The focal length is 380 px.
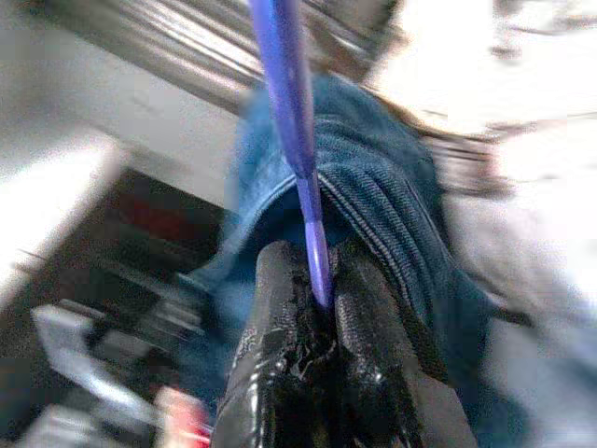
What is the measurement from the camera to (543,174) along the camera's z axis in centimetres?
20.1

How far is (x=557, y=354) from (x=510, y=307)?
0.119ft

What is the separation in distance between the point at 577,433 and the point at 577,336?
0.122ft

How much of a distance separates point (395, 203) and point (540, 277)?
0.125 m

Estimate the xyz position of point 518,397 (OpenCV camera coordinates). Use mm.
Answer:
(104, 83, 177)

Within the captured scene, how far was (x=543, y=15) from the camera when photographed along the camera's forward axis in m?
0.200

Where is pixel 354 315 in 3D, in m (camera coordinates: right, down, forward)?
(0.010, 0.016, 0.065)

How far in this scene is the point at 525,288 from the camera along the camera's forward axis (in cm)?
19.2

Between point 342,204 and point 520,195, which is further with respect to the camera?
point 520,195

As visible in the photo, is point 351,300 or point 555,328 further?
point 555,328

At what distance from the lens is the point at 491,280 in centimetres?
21.6

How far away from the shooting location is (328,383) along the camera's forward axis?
6.2 centimetres

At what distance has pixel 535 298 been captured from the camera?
0.604ft

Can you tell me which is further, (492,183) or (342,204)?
(492,183)

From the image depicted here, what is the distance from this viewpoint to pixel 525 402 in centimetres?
17.3

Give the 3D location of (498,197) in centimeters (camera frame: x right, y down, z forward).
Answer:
(12.2, -1.5, 22.9)

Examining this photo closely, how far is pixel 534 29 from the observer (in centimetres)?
20.3

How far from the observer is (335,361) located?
0.065 meters

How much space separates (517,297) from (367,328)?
6.66 inches

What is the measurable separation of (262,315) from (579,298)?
16.2 cm

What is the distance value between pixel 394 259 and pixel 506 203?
0.163 meters

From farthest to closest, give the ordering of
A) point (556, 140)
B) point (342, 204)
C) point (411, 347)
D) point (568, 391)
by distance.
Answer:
point (556, 140) → point (568, 391) → point (342, 204) → point (411, 347)

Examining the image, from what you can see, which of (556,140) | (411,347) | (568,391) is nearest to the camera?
(411,347)
